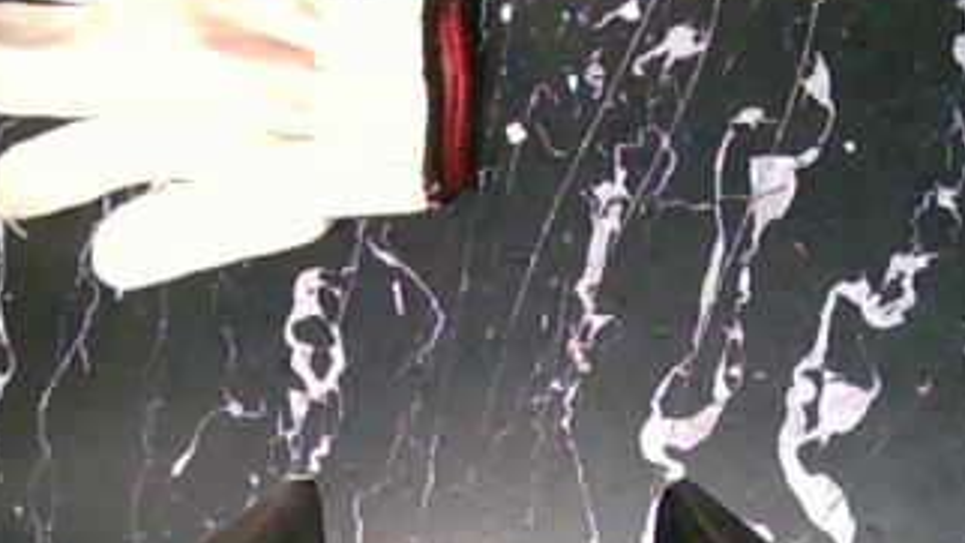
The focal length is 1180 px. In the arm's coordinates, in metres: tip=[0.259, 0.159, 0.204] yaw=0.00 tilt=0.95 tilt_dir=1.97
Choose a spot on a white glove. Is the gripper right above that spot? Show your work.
White glove: at (283, 100)
Going straight down, the gripper lands at: (834, 416)
Gap right in the image ≈ -0.169 m
Gap up in the image ≈ 0.095 m
Image right, in the arm's axes = (cos(yaw), sin(yaw)) = (cos(0.00), sin(0.00)) = (1.000, 0.000)
Image up, in the arm's axes = (-sin(yaw), cos(yaw)) = (0.000, 1.000)
Move = gap right × image right + gap up × image up = -0.169 × (1.000, 0.000) + 0.095 × (0.000, 1.000) = (-0.169, 0.095) m
New position = tip + move = (0.259, 0.159) + (-0.169, 0.095) = (0.090, 0.254) m
Length of the move = √((-0.169)² + 0.095²) = 0.194 m
Lined up (within 0.02 m)? 0.194 ≥ 0.02, so no
